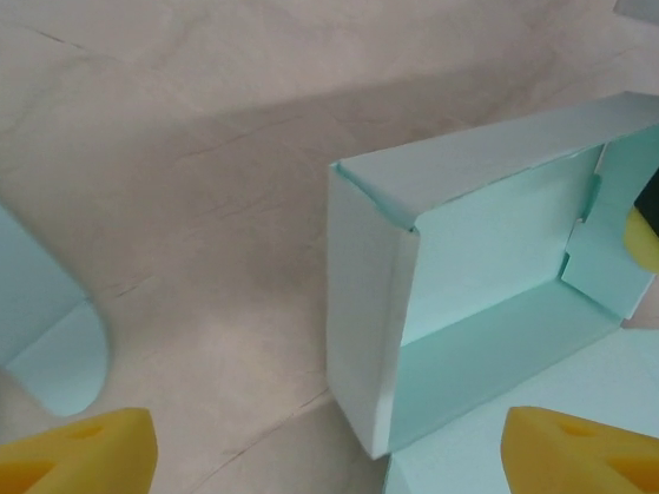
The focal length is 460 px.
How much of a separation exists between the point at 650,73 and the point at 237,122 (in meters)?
0.291

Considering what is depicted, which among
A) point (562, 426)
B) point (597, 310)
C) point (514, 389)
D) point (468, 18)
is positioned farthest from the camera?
point (468, 18)

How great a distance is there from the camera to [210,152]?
0.209 m

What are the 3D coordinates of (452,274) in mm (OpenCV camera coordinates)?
(55, 12, 208)

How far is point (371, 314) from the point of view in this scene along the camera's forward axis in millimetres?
136

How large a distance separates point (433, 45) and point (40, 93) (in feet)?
0.656

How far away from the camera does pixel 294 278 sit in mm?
209

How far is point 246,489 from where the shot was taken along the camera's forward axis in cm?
18.3

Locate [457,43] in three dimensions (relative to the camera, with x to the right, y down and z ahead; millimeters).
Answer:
(75, -118, 271)

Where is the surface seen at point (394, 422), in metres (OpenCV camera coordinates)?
(0.026, 0.070, 0.183)

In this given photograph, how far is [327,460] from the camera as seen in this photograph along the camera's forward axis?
19.5cm

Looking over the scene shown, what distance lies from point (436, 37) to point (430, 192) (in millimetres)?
185

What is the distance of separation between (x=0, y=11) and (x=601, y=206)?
0.914 ft

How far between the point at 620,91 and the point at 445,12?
0.440 ft

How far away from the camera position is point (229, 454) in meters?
0.184

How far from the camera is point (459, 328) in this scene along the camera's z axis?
22.2cm

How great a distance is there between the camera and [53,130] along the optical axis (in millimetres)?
190

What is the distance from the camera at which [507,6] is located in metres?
0.291

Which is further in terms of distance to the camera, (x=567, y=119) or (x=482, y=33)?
(x=482, y=33)

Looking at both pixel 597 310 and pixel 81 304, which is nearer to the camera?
pixel 81 304

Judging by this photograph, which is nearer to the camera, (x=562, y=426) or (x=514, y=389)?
(x=562, y=426)

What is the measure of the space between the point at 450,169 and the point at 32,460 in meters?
0.114

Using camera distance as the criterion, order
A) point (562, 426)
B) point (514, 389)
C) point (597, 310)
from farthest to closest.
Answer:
point (597, 310) > point (514, 389) > point (562, 426)
